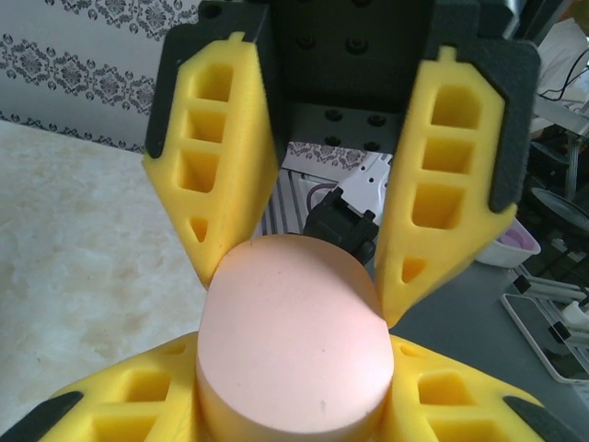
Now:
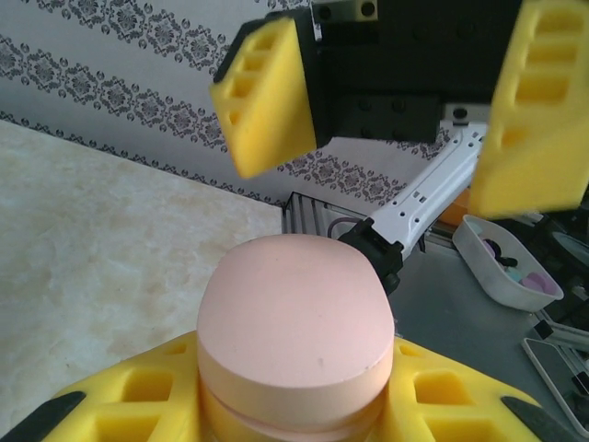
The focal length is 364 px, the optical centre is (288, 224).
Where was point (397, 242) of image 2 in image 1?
[367, 211]
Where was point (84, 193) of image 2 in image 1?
[45, 180]
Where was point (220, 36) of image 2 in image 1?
[176, 2]
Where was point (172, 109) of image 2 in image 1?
[133, 84]
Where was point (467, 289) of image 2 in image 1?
hidden
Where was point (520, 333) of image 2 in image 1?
[499, 290]
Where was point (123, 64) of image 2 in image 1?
[75, 39]
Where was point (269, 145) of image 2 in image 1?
moved
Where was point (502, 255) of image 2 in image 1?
hidden
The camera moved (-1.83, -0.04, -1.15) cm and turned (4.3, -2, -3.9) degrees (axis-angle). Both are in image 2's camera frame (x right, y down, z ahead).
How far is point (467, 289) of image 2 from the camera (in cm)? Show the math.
In image 1: hidden, so can't triangulate
Estimated depth ≈ 73.5 cm
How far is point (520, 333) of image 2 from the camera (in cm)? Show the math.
In image 1: (499, 290)
Lens distortion: small
Without the rotation = (499, 290) rotated by (-4.3, 2, 3.9) degrees = (514, 336)
Parallax in x = 514 - 520 = -6 px, too small to triangulate
Estimated depth ≈ 68.1 cm
